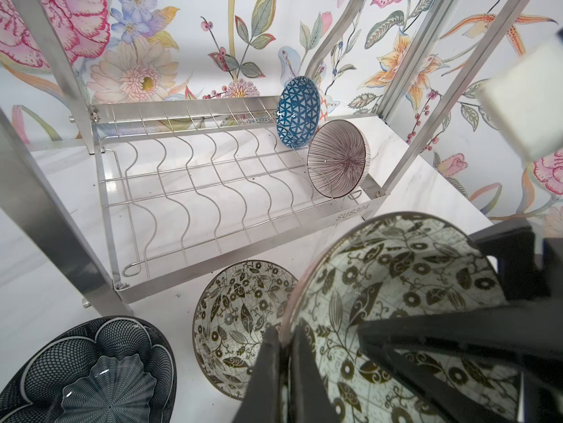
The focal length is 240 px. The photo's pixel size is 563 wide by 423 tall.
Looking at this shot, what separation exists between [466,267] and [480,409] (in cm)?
5.3

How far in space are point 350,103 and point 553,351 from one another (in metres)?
0.707

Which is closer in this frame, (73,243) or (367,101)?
(73,243)

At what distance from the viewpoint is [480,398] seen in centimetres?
11.0

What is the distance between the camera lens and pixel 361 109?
27.91 inches

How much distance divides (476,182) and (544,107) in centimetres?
65.2

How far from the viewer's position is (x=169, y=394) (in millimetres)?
189

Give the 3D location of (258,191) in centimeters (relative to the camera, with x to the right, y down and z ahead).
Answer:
(-3.4, -2.8, 35.3)

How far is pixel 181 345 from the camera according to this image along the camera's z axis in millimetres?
256

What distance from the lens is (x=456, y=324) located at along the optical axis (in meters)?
0.085

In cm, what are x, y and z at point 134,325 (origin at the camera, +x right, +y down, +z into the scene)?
(-12.8, 9.3, 21.1)

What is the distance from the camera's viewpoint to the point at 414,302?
126 mm

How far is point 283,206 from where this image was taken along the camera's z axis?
347mm

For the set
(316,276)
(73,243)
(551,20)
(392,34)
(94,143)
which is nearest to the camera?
(316,276)

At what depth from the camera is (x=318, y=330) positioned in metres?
0.115

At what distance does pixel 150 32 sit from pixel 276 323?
0.440m

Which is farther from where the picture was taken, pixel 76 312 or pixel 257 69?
pixel 257 69

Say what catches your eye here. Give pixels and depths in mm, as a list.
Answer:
- leaf-patterned bowl (408, 293): 125 mm
- dark netted bowl (97, 370): 216 mm
- striped bowl (339, 158): 407 mm
- blue-triangle bowl (296, 110): 433 mm
